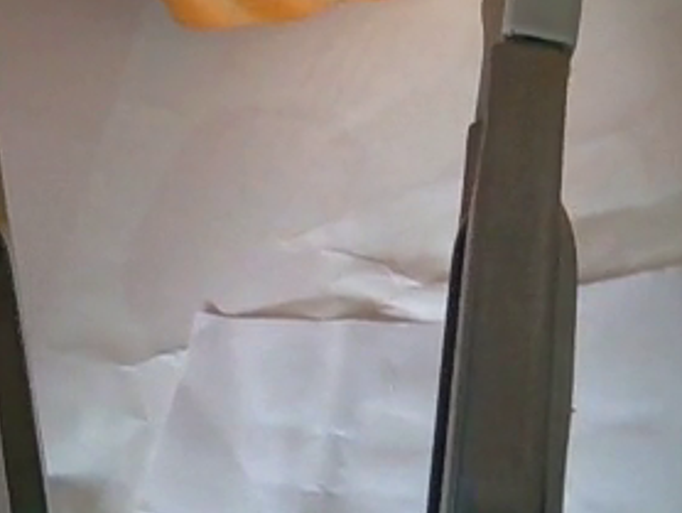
> Depth of the surface at [518, 121] from the viewer?
approximately 3.5 inches
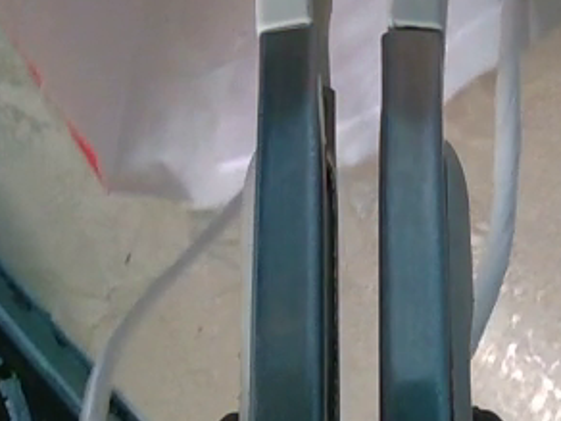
> Depth of the surface at [156, 416] from the viewer?
approximately 13.7 inches
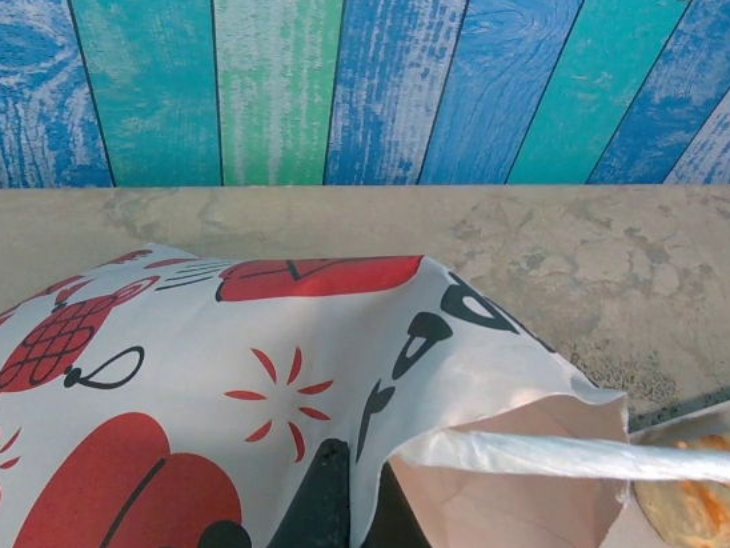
> Depth of the surface at [280, 191] from the viewer?
approximately 18.3 inches
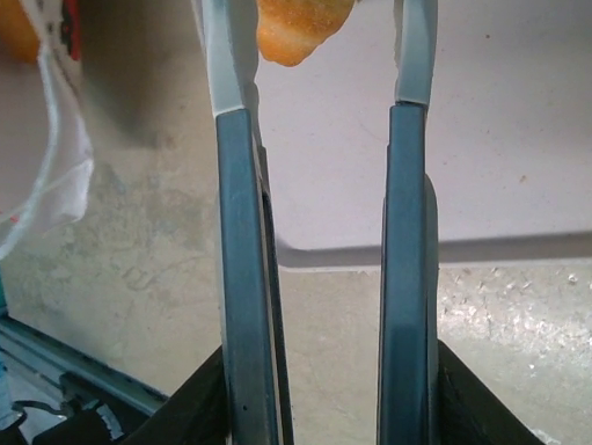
> Depth of the surface at [201, 386] from the viewer?
approximately 2.9 inches
